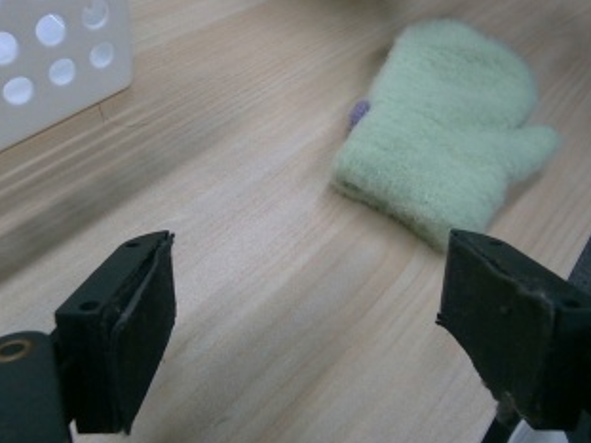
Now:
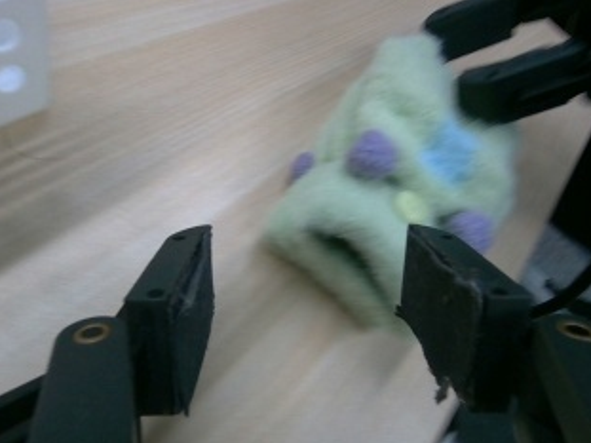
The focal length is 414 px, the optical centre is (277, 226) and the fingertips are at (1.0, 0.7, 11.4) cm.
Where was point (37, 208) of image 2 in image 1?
[131, 164]
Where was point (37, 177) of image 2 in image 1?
[128, 140]
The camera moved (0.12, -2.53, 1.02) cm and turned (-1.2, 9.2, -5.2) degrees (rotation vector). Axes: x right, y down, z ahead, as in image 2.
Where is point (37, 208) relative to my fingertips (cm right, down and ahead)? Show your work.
In image 1: (131, 164)
Lens distortion: small
With the camera's turn undone = (131, 164) rotated by (1.2, -9.2, 5.2) degrees = (58, 133)
Parallax in y = 133 - 208 = -75 px
Pixels from centre = 133 - 226 = -93 px
Depth = (focal length × move down - pixels from centre × move ahead) / parallax = (414 × (-2.53) - (-93) × 1.02) / (-75) = (-1047.42 - (-94.86)) / (-75) = -952.56 / (-75) = 12.7 cm
Right of the camera = (x - centre x) × depth / focal length = (37 - 277) × 12.7 / 414 = -7.4 cm
Down from the camera = (y - centre y) × depth / focal length = (208 - 226) × 12.7 / 414 = -0.6 cm
From the fingertips = (right, down, depth) - fingertips = (-7.4, -0.6, 12.7) - (1.0, 0.7, 11.4) = (-8.4, -1.3, 1.3) cm
Between the fingers? no
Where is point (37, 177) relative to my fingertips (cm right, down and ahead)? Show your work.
In image 1: (128, 140)
Lens distortion: small
With the camera's turn undone = (128, 140) rotated by (1.2, -9.2, 5.2) degrees = (56, 107)
Parallax in y = 107 - 177 = -70 px
Pixels from centre = 107 - 226 = -119 px
Depth = (focal length × move down - pixels from centre × move ahead) / parallax = (414 × (-2.53) - (-119) × 1.02) / (-70) = (-1047.42 - (-121.38)) / (-70) = -926.04 / (-70) = 13.2 cm
Right of the camera = (x - centre x) × depth / focal length = (37 - 277) × 13.2 / 414 = -7.7 cm
Down from the camera = (y - centre y) × depth / focal length = (177 - 226) × 13.2 / 414 = -1.6 cm
From the fingertips = (right, down, depth) - fingertips = (-7.7, -1.6, 13.2) - (1.0, 0.7, 11.4) = (-8.7, -2.3, 1.8) cm
Between the fingers? no
